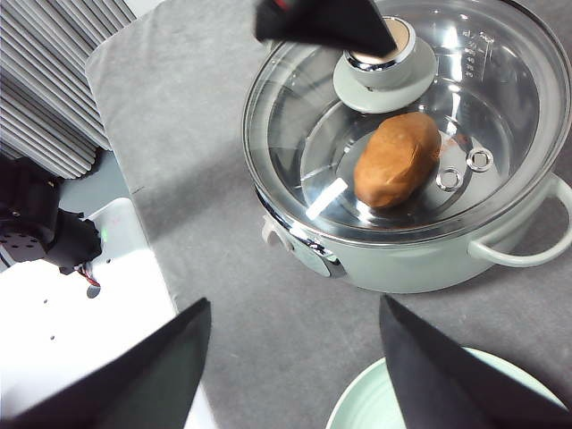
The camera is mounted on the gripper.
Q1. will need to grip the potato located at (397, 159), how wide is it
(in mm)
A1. That'd be about 60 millimetres.

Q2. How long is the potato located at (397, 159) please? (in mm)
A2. 90 millimetres or so.

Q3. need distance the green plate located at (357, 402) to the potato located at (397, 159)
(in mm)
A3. Around 206 millimetres, point to point.

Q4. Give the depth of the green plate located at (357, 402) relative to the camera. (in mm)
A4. 342 millimetres or so.

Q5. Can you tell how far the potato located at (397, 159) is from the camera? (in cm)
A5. 32.7 centimetres, roughly.

